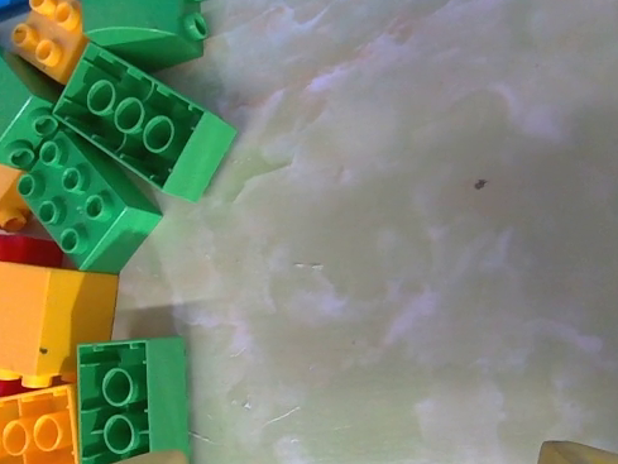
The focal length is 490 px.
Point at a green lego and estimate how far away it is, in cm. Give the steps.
Position in the image: (87, 204)
Edges: (38, 153), (132, 254)
Size in pixels = √((132 - 38)² + (254 - 153)²) = 138 px
Physical size ≈ 5.0 cm
Depth = focal length · physical size / size in pixels = 490 · 5.0 / 138 = 17.8 cm
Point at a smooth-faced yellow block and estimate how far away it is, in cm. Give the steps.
Position in the image: (39, 311)
Edges: (38, 387), (52, 269)
Size in pixels = √((52 - 38)² + (387 - 269)²) = 119 px
Physical size ≈ 4.3 cm
Depth = focal length · physical size / size in pixels = 490 · 4.3 / 119 = 17.7 cm
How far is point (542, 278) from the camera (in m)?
0.148
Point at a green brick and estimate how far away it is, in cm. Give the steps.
Position in the image: (145, 125)
Edges: (69, 80), (215, 169)
Size in pixels = √((215 - 69)² + (169 - 80)²) = 171 px
Physical size ≈ 6.6 cm
Depth = focal length · physical size / size in pixels = 490 · 6.6 / 171 = 18.9 cm
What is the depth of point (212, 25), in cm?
19.3
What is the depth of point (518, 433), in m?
0.147
